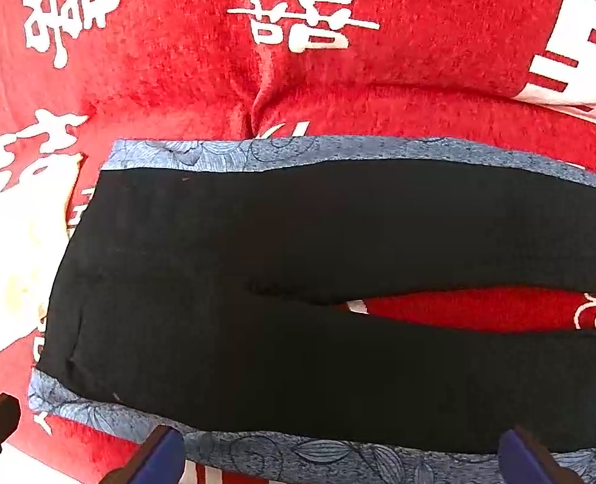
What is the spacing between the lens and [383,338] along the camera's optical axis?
0.28m

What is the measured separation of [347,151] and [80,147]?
1.369 ft

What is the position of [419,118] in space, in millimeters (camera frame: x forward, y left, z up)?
(410, -136, 150)

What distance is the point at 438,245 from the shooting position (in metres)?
0.32

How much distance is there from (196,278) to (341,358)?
0.512 feet

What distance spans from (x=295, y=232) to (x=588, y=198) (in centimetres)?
31.2

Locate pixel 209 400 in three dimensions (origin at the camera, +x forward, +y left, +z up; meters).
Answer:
(0.288, 0.077, -0.128)

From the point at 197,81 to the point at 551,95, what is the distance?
428 millimetres

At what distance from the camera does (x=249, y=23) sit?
397 millimetres

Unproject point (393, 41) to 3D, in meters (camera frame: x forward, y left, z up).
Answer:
(0.353, -0.092, 0.219)

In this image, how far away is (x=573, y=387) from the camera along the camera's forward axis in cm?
23.0

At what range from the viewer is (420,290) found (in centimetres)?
30.4

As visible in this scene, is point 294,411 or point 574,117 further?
point 574,117

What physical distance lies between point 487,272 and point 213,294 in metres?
0.24

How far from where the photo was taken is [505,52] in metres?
0.33

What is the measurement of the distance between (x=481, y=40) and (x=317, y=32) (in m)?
0.17

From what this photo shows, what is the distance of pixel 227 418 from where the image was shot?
280mm

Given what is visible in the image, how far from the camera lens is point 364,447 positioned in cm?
24.8

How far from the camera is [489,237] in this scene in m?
0.31

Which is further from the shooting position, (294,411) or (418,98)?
(418,98)
